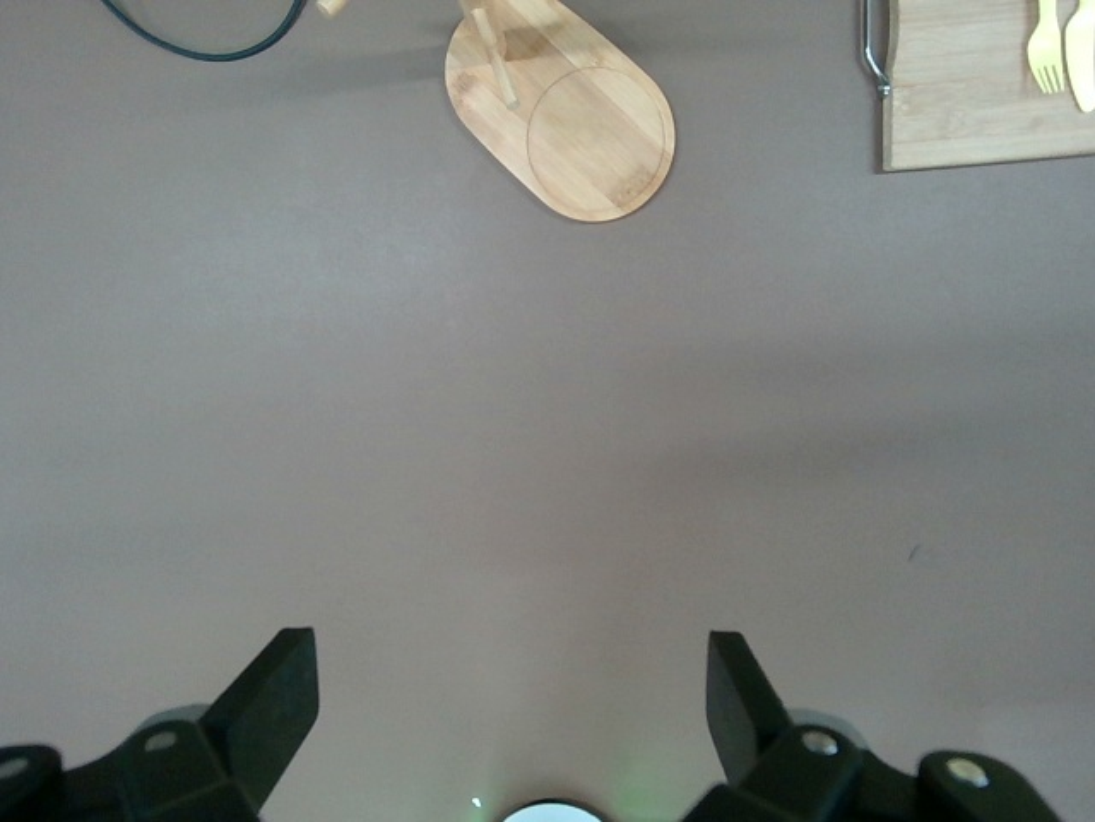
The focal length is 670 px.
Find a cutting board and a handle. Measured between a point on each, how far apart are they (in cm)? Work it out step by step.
Cutting board: pixel (587, 141), depth ≈ 57.7 cm
Handle: pixel (883, 86), depth ≈ 56.0 cm
Difference in the image plane ≈ 25.5 cm
Depth difference = 57.7 - 56.0 = 1.7 cm
Total distance = sqrt(difference in the image plane^2 + depth difference^2) = sqrt(25.5^2 + 1.7^2) = 25.6 cm
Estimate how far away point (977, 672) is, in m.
0.666
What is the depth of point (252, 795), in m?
0.130
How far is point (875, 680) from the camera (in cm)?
67.0
